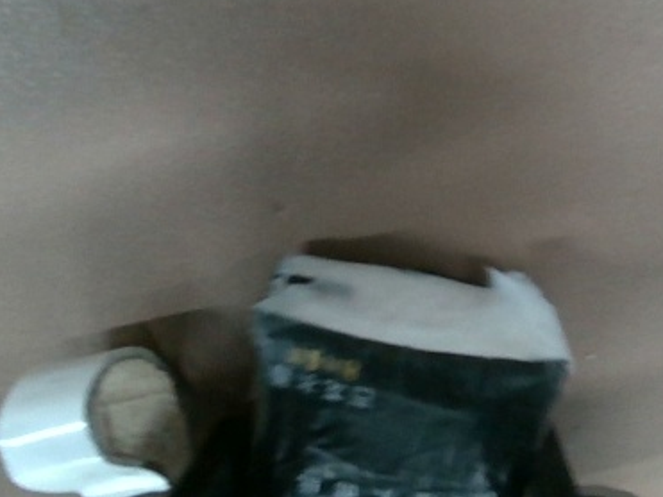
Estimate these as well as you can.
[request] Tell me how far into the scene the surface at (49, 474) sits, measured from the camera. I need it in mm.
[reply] around 136 millimeters
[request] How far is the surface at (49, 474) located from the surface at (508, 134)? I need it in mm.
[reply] around 103 millimeters
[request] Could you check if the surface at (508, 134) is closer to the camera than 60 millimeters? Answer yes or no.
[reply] no
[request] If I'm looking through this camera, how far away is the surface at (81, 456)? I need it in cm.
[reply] around 13.3 centimeters
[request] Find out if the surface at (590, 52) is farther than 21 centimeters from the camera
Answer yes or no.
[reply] no
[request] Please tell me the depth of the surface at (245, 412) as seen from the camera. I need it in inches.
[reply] around 6.3 inches
